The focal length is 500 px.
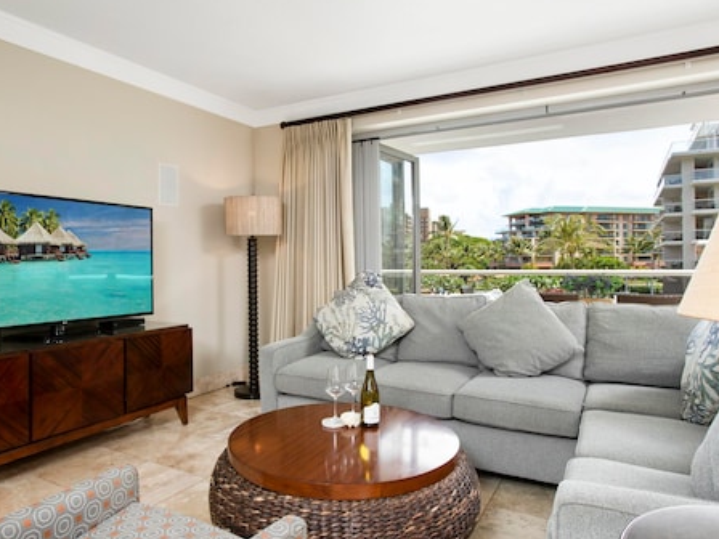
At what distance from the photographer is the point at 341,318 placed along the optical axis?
3381 mm

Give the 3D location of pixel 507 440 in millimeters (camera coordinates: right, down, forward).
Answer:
(737, 854, 2557)

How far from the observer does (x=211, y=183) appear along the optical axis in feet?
14.5

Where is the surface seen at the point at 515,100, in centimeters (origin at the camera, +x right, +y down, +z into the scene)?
(116, -127, 382)

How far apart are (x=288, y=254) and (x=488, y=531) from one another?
121 inches

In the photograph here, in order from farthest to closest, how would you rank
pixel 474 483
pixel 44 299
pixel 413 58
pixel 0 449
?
pixel 413 58
pixel 44 299
pixel 0 449
pixel 474 483

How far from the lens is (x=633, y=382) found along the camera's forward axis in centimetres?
276

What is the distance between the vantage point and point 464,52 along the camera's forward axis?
3610mm

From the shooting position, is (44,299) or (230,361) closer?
(44,299)

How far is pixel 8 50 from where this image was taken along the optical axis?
116 inches

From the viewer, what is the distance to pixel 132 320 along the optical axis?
3.45m

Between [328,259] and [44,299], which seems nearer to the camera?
[44,299]

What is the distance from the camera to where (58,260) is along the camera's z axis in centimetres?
298

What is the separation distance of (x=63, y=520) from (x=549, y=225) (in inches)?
189

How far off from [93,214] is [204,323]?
4.79 ft

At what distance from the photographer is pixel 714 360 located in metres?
2.03

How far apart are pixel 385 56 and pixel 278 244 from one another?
195cm

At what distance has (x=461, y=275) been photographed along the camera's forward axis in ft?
17.9

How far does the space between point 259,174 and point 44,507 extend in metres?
3.95

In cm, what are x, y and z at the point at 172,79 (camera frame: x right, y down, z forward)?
(-151, -153, 399)

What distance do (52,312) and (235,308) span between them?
1884 mm

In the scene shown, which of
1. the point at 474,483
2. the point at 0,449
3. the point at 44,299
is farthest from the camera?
the point at 44,299
